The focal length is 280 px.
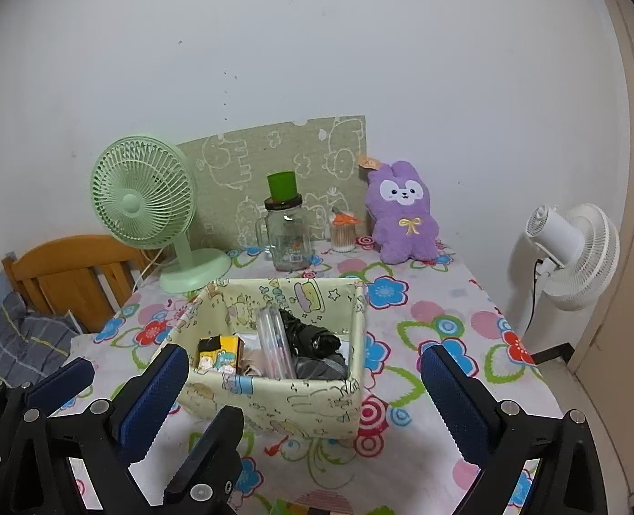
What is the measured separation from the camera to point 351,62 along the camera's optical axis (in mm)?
496

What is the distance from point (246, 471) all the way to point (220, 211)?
1.870 ft

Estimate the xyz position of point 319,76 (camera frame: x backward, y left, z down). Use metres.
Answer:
(-0.511, -0.009, -0.387)

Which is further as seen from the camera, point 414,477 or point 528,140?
point 528,140

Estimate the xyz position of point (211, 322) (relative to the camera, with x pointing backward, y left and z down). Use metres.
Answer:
(-0.330, 0.132, 0.082)

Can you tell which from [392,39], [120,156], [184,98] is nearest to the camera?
[120,156]

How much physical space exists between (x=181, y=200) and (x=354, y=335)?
14.35 inches

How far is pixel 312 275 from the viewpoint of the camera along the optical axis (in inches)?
21.02

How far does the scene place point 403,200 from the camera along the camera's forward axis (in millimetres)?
526

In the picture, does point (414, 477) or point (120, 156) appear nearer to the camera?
point (414, 477)

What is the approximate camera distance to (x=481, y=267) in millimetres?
717

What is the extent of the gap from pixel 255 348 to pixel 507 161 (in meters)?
0.726

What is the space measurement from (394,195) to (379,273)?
0.158 m

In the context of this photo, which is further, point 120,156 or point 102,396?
point 120,156

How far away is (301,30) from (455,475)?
760mm

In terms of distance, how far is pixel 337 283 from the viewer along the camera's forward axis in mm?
324

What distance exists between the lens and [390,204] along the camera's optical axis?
53.0cm

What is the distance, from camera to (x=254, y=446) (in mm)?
235

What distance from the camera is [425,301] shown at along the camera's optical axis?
419mm

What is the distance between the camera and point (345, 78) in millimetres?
513

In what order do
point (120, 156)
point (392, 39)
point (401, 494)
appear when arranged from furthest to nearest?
point (392, 39) → point (120, 156) → point (401, 494)

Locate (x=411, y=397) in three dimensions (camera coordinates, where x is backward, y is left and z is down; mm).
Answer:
(-270, -106, 153)

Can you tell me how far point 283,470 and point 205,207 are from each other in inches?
23.42
